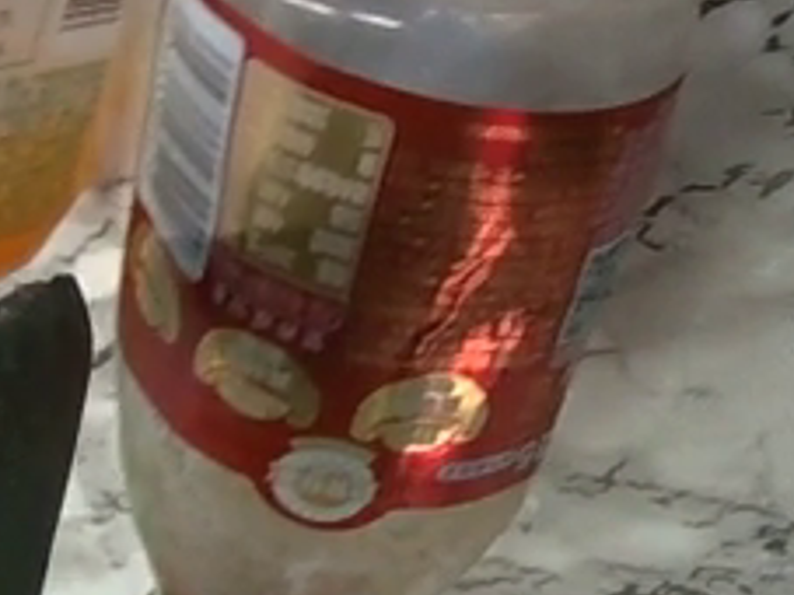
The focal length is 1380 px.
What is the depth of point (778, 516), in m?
0.18
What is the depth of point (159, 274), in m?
0.15
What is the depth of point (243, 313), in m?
0.14
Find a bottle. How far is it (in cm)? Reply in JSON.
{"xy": [424, 40], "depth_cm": 12.6}
